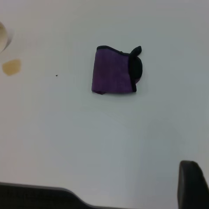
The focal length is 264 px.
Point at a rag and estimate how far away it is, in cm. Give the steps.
Location: (115, 71)
Opposite edges: (93, 69), (142, 70)
Span in pixels = √((142 − 93)² + (70 − 69)²) = 49 px
Real span ≈ 11.4 cm
Depth = focal length × real span / span in pixels = 264 × 11.4 / 49 = 61.4 cm
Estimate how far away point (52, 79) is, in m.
0.589
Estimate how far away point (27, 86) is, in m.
0.577
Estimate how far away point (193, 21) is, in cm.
70.3
